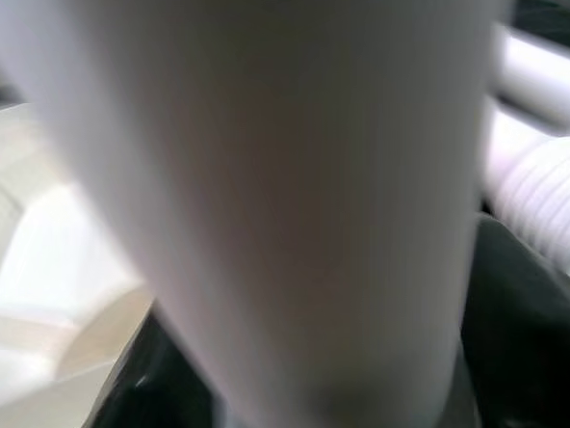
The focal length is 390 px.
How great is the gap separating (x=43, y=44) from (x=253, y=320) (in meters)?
0.04

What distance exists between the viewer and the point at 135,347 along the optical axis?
0.219ft

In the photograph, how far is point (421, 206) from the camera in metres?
0.05

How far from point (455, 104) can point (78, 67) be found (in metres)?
0.05

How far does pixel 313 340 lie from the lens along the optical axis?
0.06 m

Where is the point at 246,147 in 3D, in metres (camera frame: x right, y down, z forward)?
(-0.004, -0.008, 0.044)

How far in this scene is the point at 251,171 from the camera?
4.6 cm

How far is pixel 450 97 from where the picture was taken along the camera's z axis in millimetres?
52

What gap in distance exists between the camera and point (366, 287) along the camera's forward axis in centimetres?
5.5

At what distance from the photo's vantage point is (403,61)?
0.04m

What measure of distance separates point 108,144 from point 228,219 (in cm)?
1.8

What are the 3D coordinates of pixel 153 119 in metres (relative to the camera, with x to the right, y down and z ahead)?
(-0.015, -0.011, 0.045)

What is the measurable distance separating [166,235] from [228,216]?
11 millimetres

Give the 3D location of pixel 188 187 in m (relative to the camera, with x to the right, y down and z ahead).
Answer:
(-0.012, -0.003, 0.048)

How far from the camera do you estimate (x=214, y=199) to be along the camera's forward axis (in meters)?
0.05

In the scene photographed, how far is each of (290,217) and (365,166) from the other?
0.01 metres

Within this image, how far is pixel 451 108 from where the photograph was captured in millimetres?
53
